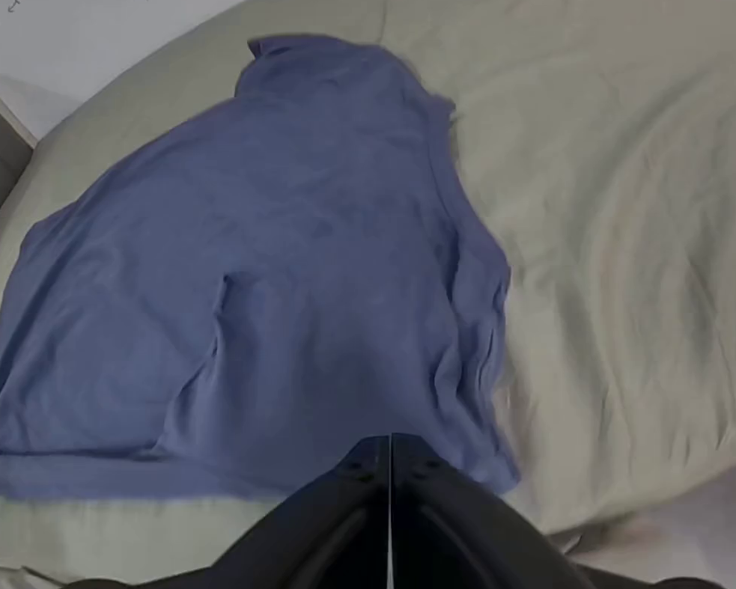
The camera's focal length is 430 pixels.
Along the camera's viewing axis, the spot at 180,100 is 618 millimeters out.
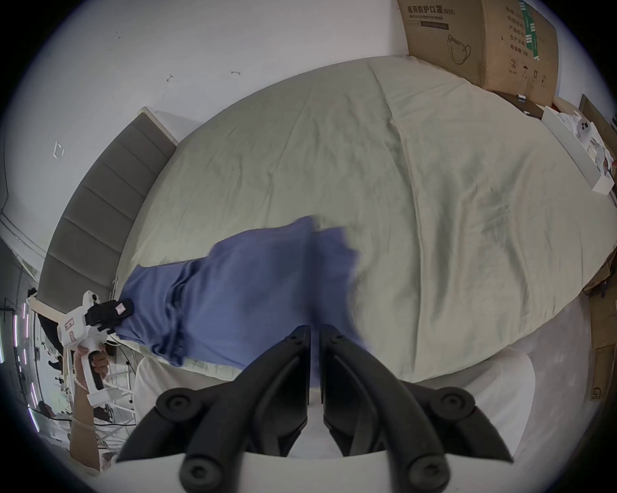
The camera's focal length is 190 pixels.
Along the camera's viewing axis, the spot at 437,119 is 257 millimeters out.
